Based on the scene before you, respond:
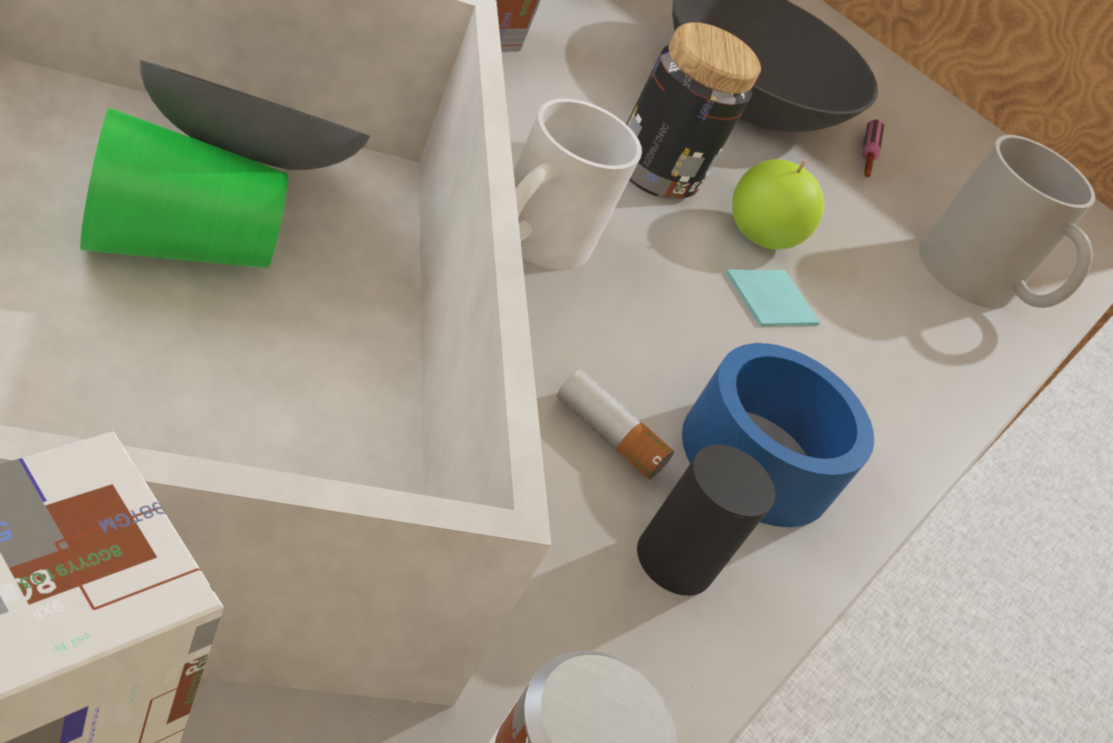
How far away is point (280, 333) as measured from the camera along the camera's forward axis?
636 millimetres

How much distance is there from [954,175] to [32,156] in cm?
76.2

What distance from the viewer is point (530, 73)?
925 millimetres

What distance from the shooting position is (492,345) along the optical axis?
528 mm

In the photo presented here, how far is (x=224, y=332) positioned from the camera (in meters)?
0.623

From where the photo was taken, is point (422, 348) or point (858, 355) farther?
point (858, 355)

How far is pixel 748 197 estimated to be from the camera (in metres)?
0.843

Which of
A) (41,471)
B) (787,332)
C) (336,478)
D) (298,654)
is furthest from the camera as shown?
(787,332)

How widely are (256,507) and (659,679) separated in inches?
9.49

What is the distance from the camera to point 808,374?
0.711 metres

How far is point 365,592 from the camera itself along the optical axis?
45.9cm

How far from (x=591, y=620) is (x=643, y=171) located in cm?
37.7

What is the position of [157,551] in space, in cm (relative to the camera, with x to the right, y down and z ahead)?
(-9.1, 4.1, 27.7)

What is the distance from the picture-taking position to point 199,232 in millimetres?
605

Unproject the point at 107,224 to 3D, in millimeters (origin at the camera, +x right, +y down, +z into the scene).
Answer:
(-218, -72, 589)

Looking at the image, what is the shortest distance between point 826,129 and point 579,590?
1.943 feet

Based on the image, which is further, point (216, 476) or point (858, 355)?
point (858, 355)
